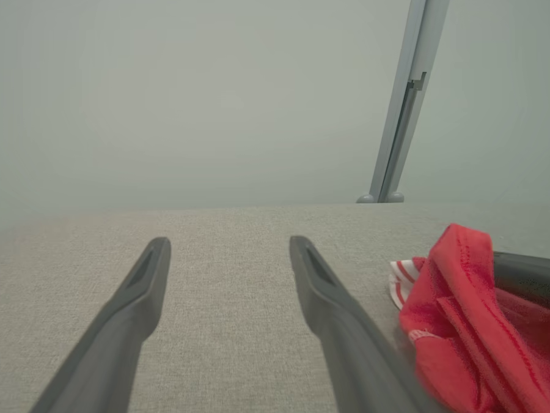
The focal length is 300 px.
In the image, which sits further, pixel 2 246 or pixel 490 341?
pixel 2 246

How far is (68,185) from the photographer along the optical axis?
0.607 m

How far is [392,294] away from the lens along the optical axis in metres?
0.248

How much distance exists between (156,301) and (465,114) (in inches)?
31.05

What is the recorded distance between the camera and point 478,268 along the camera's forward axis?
0.594 feet

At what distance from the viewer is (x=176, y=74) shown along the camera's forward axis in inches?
22.09

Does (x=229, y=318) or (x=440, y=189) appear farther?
(x=440, y=189)

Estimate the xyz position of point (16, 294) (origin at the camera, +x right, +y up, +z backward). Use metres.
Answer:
(-0.232, -0.079, -0.234)

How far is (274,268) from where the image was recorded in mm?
276

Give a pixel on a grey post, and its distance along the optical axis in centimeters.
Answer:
(407,93), 66.6 centimeters

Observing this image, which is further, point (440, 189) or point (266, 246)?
point (440, 189)

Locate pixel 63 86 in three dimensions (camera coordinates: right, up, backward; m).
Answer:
(-0.400, 0.231, -0.526)

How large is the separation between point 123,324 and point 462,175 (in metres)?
0.852

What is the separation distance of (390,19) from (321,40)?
0.132 m

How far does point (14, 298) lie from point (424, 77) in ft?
2.485

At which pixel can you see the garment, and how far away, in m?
[456,309], 0.176 m

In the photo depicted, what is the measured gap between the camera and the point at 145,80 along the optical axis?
55.3cm

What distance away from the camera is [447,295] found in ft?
0.613

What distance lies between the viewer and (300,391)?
176 millimetres
